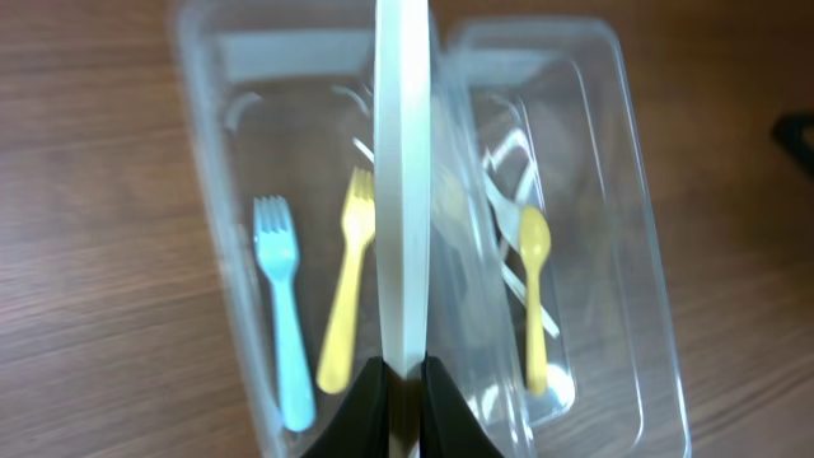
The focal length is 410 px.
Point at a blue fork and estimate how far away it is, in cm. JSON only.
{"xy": [275, 248], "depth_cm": 27.7}
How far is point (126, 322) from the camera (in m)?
0.255
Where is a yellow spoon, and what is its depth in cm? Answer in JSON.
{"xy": [536, 234], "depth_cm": 33.9}
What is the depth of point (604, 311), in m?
0.392
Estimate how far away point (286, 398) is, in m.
0.278
